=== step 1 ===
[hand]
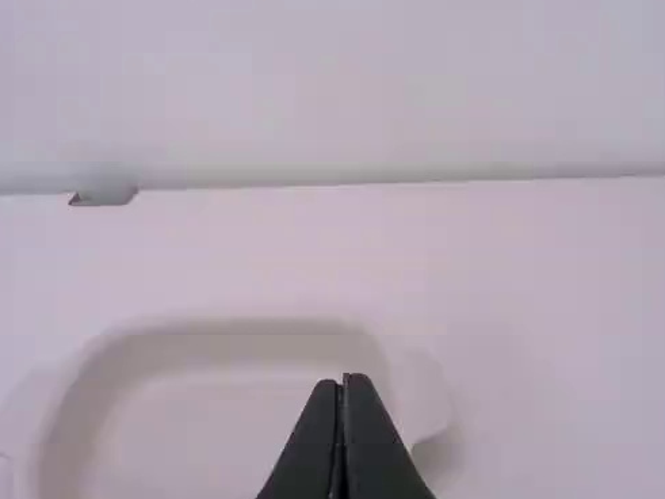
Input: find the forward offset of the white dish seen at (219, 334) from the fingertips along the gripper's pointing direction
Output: 207 millimeters.
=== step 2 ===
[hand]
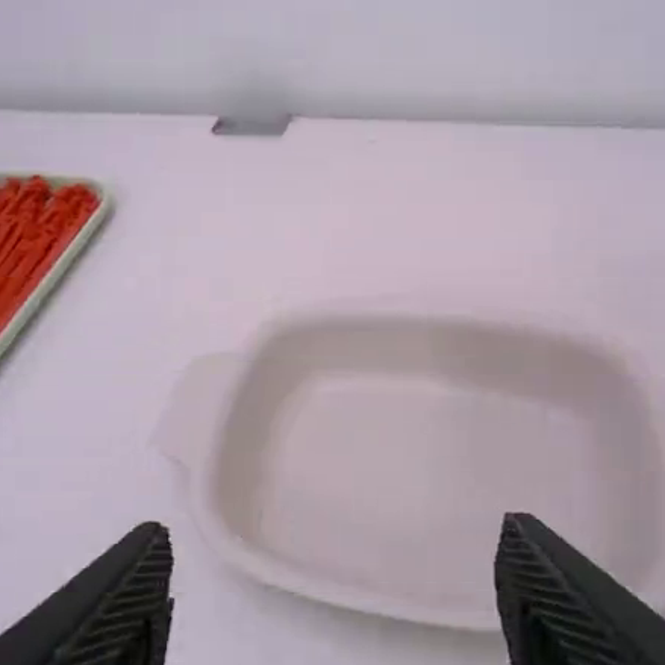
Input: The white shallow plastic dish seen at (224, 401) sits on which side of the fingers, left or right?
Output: Left.
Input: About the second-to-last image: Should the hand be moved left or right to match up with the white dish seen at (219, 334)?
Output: Left.
